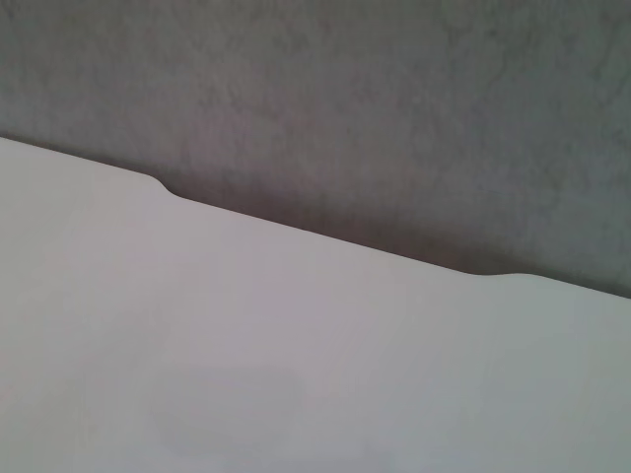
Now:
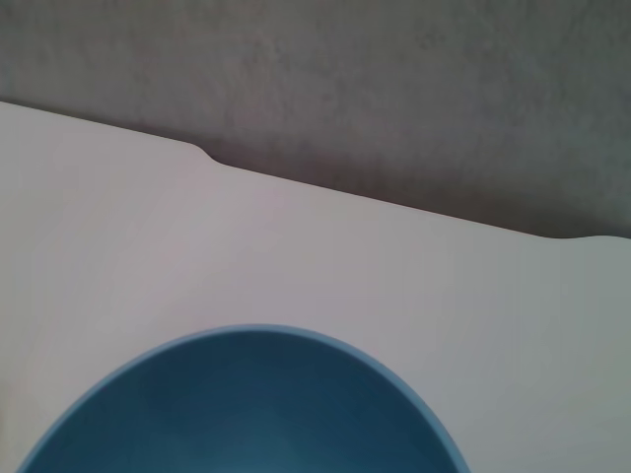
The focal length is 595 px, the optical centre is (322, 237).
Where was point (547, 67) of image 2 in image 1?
[469, 123]
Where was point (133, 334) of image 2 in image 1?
[82, 359]
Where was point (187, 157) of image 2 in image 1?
[145, 187]
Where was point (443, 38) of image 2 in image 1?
[379, 93]
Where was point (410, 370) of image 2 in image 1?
[338, 395]
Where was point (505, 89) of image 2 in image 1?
[433, 139]
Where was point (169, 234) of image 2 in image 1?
[122, 263]
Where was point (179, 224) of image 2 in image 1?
[133, 253]
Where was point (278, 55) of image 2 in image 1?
[232, 98]
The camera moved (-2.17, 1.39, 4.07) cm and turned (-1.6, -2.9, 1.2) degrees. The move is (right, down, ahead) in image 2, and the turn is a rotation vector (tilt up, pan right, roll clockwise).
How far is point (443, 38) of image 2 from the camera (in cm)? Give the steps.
Match in image 1: (379, 93)
Lens distortion: small
Without the rotation = (379, 93) rotated by (1.6, 2.9, -1.2) degrees = (407, 73)
Parallax in x = 407 − 443 = -36 px
Pixels from centre = 407 − 322 = 85 px
Depth = (focal length × move right − pixels from centre × move ahead) ÷ parallax = (595 × (-2.17) − 85 × 4.07) ÷ (-36) = (-1291.15 − 345.95) ÷ (-36) = -1637.1 ÷ (-36) = 45.5 cm
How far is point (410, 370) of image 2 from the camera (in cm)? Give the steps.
Match in image 1: (338, 395)
Lens distortion: small
Without the rotation = (338, 395) rotated by (1.6, 2.9, -1.2) degrees = (371, 377)
Parallax in x = 371 − 410 = -39 px
Pixels from centre = 371 − 322 = 49 px
Depth = (focal length × move right − pixels from centre × move ahead) ÷ parallax = (595 × (-2.17) − 49 × 4.07) ÷ (-39) = (-1291.15 − 199.43) ÷ (-39) = -1490.58 ÷ (-39) = 38.2 cm
